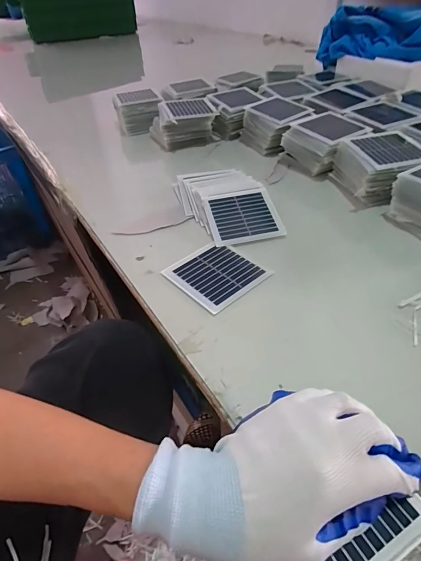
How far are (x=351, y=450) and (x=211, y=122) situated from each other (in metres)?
0.626

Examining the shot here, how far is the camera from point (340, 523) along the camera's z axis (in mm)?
203

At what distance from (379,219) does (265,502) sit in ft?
1.350

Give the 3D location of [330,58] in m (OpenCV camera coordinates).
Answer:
(0.282, -0.519, 0.815)

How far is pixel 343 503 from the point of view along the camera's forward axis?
0.191 metres

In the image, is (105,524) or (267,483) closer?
(267,483)

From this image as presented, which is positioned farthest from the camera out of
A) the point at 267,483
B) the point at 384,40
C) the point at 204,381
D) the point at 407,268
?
the point at 384,40

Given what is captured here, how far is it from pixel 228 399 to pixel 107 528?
2.743 feet

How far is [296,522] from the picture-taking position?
0.617 ft

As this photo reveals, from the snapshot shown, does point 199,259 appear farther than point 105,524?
No

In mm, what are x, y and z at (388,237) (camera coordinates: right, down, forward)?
(234, -57, 458)

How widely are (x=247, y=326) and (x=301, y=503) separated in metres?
0.177

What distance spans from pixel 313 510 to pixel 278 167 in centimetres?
53.5

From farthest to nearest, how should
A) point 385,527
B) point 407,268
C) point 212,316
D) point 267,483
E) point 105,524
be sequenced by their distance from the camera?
point 105,524
point 407,268
point 212,316
point 385,527
point 267,483

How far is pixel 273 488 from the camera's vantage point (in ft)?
0.644

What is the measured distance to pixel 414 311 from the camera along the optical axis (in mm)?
354

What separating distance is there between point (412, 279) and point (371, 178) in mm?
160

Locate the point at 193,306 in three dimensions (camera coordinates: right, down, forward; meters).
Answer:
(-0.018, 0.028, 0.370)

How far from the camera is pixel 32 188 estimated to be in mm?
1622

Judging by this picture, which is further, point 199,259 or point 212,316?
point 199,259

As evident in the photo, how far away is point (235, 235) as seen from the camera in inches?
18.00

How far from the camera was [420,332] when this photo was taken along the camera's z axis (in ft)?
1.090

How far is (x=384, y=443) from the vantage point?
0.213 metres
